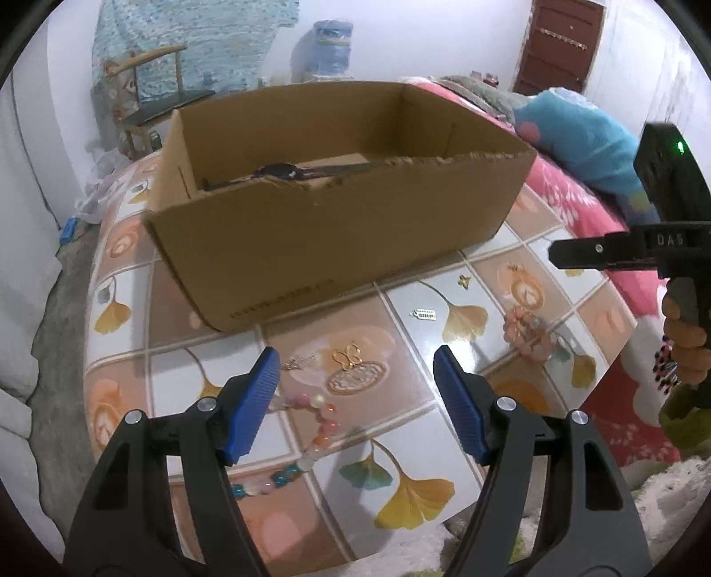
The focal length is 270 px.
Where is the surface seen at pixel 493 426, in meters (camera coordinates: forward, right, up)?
(0.066, 0.041, -0.043)

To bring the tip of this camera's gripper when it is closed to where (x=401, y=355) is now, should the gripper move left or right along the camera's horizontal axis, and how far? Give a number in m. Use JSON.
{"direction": "right", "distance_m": 0.031}

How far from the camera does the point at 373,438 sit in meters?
0.149

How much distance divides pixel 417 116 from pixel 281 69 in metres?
1.680

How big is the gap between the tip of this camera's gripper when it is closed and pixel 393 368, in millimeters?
61

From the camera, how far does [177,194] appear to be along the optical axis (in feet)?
0.493

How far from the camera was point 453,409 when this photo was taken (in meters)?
0.087

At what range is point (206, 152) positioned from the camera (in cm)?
25.5

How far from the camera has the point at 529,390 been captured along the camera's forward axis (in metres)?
0.173

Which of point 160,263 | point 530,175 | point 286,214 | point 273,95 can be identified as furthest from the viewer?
point 530,175

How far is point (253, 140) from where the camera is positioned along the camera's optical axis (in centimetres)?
27.7

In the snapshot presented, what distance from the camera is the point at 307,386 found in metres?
0.167

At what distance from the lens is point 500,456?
0.169 ft

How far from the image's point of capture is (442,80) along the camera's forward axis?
0.629 metres

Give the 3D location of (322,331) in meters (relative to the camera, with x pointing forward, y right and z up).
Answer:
(0.193, -0.025, -0.035)

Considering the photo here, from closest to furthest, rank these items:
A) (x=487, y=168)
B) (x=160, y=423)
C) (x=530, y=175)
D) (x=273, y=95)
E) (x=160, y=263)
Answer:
(x=160, y=423) < (x=487, y=168) < (x=160, y=263) < (x=273, y=95) < (x=530, y=175)

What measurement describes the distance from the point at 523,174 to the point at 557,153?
38.2 cm

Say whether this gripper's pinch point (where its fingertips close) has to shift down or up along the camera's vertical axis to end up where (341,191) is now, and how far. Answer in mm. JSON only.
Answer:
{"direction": "up", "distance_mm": 80}

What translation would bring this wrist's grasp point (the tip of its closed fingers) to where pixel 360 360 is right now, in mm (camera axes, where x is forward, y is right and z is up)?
(52, 2, -18)

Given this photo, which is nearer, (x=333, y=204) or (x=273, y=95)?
(x=333, y=204)

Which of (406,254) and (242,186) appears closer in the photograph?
(242,186)

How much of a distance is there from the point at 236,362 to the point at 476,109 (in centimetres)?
73.1

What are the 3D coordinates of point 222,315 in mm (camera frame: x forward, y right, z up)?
(163, -89, -21)

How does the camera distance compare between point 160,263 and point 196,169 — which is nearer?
point 160,263

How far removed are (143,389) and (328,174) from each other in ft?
0.966

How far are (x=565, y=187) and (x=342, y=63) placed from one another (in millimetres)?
1611

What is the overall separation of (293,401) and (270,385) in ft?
0.222
